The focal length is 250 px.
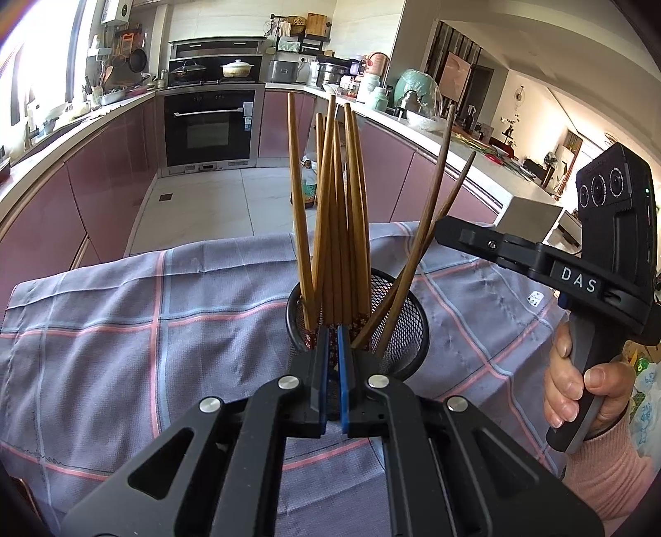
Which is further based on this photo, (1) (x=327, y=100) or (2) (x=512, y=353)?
(1) (x=327, y=100)

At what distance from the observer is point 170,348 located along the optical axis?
188 mm

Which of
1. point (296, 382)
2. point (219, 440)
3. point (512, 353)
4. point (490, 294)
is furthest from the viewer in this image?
point (490, 294)

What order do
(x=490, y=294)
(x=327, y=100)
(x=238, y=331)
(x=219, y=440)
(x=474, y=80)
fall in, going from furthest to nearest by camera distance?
(x=474, y=80)
(x=327, y=100)
(x=490, y=294)
(x=238, y=331)
(x=219, y=440)

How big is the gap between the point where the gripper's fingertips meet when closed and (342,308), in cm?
3.3

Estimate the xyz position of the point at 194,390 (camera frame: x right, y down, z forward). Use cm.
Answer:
(-11.4, 10.2, 16.9)

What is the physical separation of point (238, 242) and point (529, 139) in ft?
17.275

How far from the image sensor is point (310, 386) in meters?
0.081

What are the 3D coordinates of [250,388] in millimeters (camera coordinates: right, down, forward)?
(-69, 100, 186)

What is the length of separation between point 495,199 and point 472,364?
52.8cm

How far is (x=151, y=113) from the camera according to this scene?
128.9 centimetres

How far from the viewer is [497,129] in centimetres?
334.2

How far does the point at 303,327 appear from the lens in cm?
15.4

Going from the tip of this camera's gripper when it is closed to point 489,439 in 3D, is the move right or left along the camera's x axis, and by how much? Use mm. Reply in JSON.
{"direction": "right", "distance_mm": 45}

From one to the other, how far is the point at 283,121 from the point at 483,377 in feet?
7.267

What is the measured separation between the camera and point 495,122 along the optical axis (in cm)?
327.3

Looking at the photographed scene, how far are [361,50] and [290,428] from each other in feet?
7.214

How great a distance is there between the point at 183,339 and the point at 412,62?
1.876 metres

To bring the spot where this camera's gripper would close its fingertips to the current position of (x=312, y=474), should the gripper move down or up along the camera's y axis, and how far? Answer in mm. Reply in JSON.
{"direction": "down", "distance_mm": 122}

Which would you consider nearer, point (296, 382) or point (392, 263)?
point (296, 382)

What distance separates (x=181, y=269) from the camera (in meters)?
0.249

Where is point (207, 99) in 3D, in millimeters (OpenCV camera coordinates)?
(-976, -1308, 1486)

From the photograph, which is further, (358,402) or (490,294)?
(490,294)

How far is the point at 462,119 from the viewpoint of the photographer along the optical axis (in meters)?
2.098

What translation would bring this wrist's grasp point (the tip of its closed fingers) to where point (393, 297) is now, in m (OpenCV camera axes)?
(0.037, -0.017, 0.021)

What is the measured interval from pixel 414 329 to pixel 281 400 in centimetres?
11.2

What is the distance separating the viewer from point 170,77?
1.352 m
